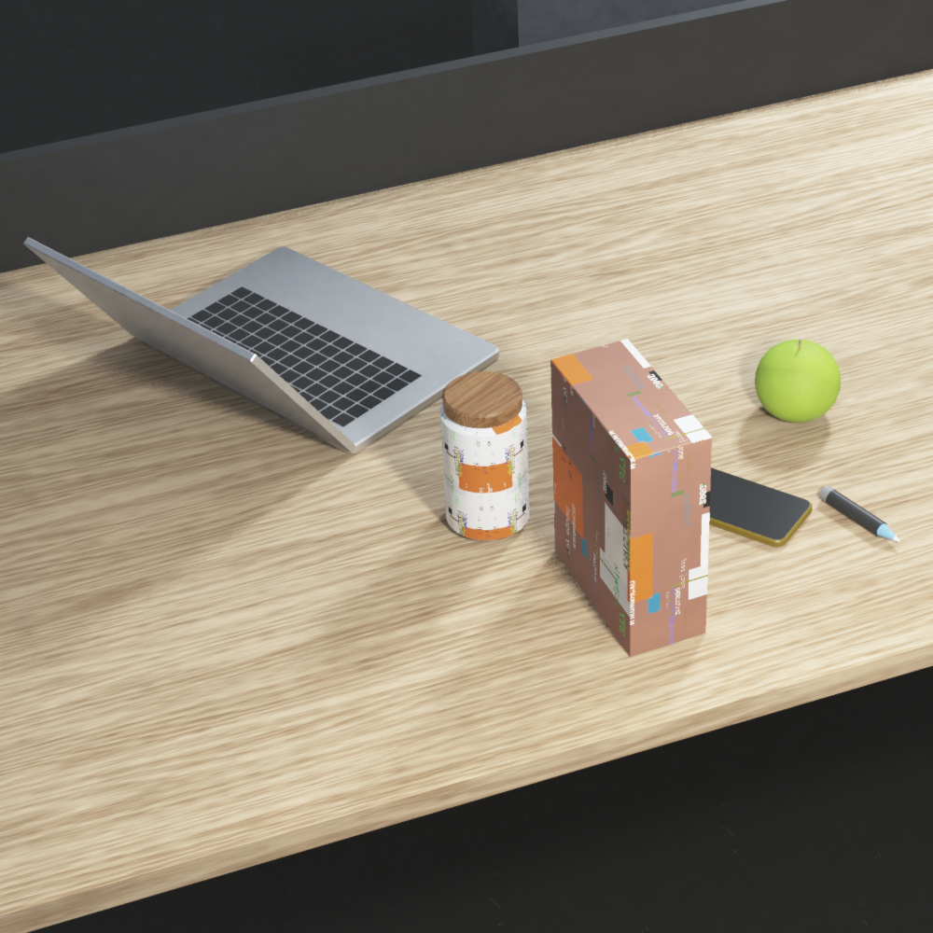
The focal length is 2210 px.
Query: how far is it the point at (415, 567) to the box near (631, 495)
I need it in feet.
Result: roughly 0.9 feet
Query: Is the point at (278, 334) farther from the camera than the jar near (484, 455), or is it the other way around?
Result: the point at (278, 334)
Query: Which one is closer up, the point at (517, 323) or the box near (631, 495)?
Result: the box near (631, 495)
